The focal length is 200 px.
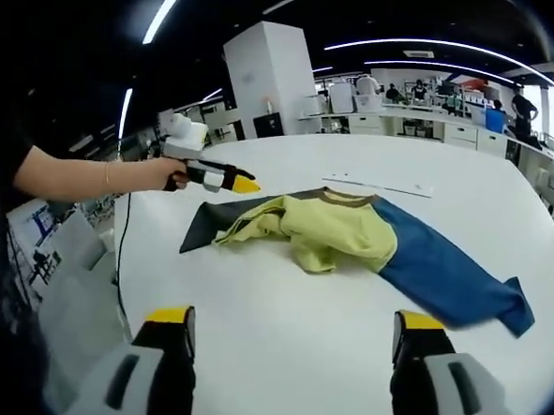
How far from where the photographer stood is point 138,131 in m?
4.792

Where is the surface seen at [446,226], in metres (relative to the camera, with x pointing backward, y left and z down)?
(-0.255, -0.300, 0.028)

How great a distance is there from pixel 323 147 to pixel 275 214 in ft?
1.997

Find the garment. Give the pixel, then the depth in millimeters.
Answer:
(356, 245), 242 millimeters

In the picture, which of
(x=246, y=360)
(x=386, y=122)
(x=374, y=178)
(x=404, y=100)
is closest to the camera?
(x=246, y=360)

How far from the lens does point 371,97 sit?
1.815 meters

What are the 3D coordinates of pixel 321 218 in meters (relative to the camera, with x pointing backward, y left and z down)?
(-0.274, -0.062, 0.016)

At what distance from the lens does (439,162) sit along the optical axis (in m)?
0.488

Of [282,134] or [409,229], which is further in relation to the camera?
[282,134]

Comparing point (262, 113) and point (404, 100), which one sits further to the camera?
point (404, 100)

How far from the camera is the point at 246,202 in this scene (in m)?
0.496

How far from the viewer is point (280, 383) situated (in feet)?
0.445

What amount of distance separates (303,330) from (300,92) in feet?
10.342

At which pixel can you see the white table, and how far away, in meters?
(291,353), 0.164 meters

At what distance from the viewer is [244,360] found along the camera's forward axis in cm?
16.6

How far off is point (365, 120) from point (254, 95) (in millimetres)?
1696

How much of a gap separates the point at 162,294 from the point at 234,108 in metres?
3.448

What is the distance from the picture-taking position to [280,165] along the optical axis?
2.371 feet

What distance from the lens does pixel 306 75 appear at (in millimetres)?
2668
